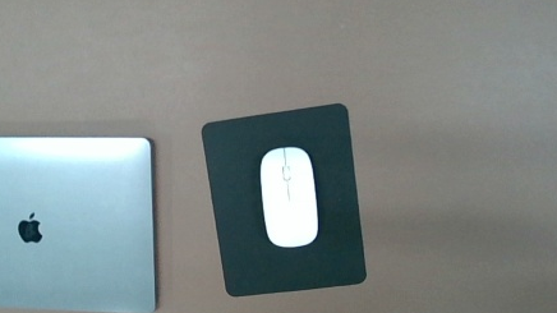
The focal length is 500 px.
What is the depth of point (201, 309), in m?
0.595
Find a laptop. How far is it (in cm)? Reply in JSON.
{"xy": [30, 222], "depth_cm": 59.1}
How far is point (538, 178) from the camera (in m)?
0.535
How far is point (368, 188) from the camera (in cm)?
55.5
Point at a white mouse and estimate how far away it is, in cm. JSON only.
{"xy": [288, 180], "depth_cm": 53.8}
